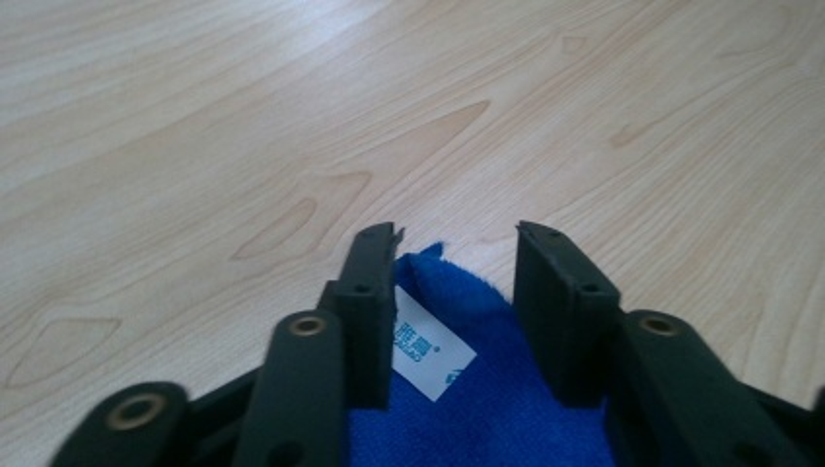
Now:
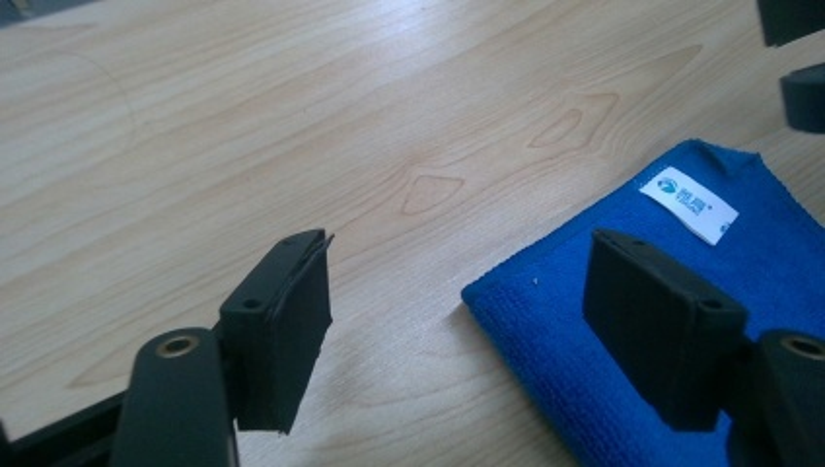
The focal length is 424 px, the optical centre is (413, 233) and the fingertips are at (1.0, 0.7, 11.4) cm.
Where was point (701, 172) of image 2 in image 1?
[432, 296]
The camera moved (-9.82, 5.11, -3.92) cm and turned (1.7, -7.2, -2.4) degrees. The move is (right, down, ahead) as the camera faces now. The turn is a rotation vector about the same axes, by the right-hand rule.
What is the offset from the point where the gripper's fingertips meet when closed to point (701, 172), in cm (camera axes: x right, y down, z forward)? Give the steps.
Same point in image 1: (432, 296)
Lens distortion: small
Corrected for the turn = (432, 296) rotated by (-1.7, 7.2, 2.4) degrees = (483, 312)
Shift in x = 483 - 701 = -218 px
Pixels from centre = 483 - 413 = 70 px
Depth = (focal length * move right - pixels from centre * move ahead) / shift = (424 * (-9.82) - 70 * (-3.92)) / (-218) = (-4163.68 - (-274.4)) / (-218) = -3889.28 / (-218) = 17.8 cm
Right of the camera = (x - centre x) * depth / focal length = (701 - 413) * 17.8 / 424 = 12.1 cm
Down from the camera = (y - centre y) * depth / focal length = (172 - 233) * 17.8 / 424 = -2.6 cm
Offset = (right, down, depth) - fingertips = (12.1, -2.6, 17.8) - (1.0, 0.7, 11.4) = (11.1, -3.3, 6.4) cm
If I closed now, would that point be between the fingertips? no
